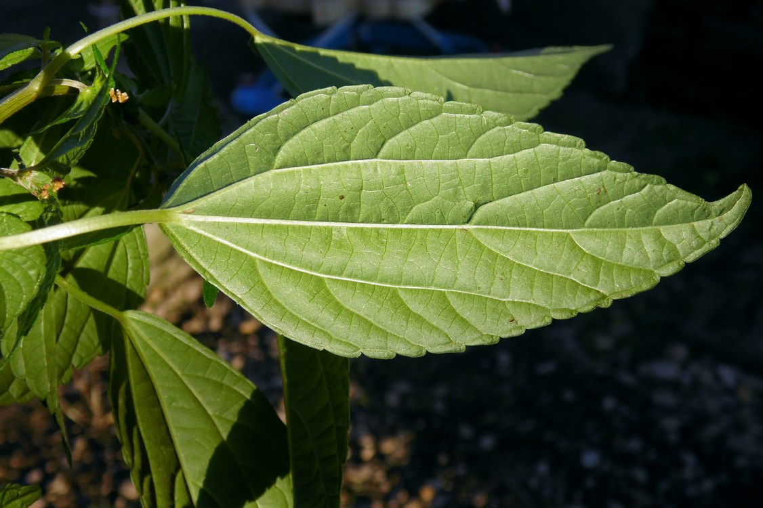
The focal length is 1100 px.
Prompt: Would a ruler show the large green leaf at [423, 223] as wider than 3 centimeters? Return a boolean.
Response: True

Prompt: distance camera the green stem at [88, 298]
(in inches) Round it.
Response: 8 inches

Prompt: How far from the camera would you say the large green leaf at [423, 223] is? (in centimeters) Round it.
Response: 19 centimeters

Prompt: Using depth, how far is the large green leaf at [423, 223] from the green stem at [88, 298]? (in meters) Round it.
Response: 0.07 meters

